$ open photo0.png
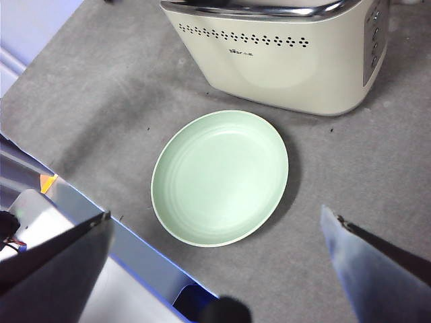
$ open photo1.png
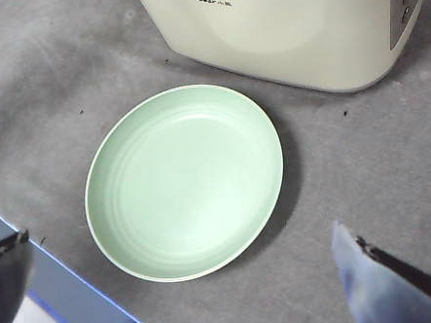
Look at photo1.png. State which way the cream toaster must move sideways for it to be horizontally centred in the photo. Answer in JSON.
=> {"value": "left"}
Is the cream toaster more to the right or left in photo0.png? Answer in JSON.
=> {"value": "right"}
